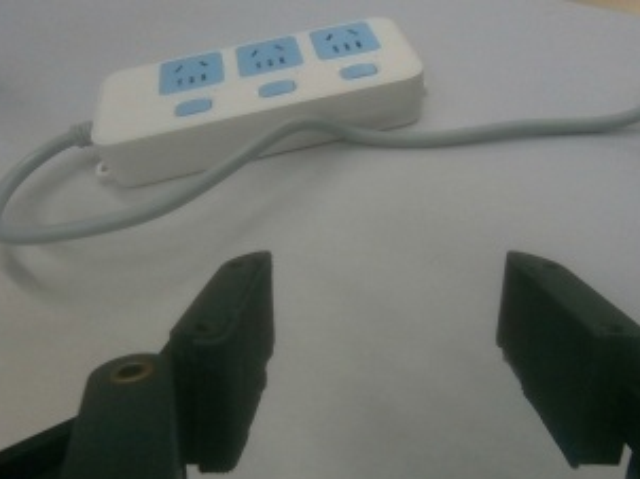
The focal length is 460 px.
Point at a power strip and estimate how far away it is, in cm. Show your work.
Location: (187, 107)
Endpoints: (91, 136), (420, 62)
Size in pixels = √((420 - 91)² + (136 - 62)²) = 337 px
Real size ≈ 16.5 cm
Depth = focal length · real size / size in pixels = 460 · 16.5 / 337 = 22.5 cm
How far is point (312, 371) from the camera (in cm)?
16.6
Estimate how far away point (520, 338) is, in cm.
9.0
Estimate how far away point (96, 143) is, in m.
0.21
